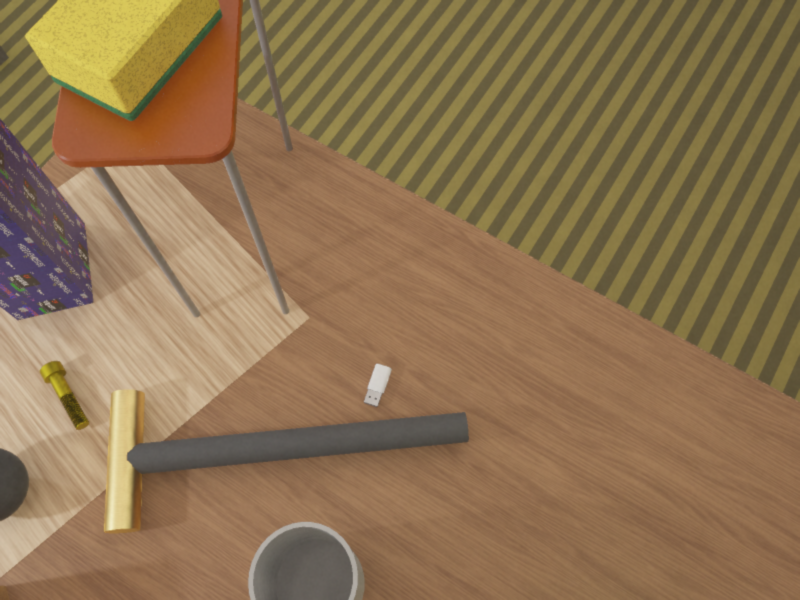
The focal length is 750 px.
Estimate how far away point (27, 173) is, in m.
0.58
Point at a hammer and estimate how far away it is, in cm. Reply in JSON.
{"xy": [244, 449], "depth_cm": 59.9}
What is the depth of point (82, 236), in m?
0.69
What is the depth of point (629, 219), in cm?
174.6
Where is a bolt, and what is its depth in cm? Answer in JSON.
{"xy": [64, 392], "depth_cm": 62.7}
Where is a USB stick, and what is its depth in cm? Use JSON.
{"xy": [377, 385], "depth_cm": 63.8}
